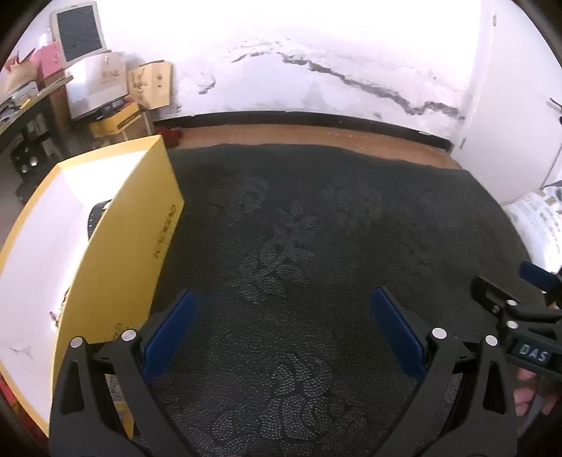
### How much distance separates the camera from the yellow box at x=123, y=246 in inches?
5.6 inches

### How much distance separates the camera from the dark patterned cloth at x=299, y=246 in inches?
9.4 inches

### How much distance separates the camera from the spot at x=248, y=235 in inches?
9.7 inches

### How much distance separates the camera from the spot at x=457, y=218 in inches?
10.9 inches

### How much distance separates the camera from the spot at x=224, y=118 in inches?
54.5 inches

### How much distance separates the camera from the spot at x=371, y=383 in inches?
5.7 inches

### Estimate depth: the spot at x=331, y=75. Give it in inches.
44.2 inches

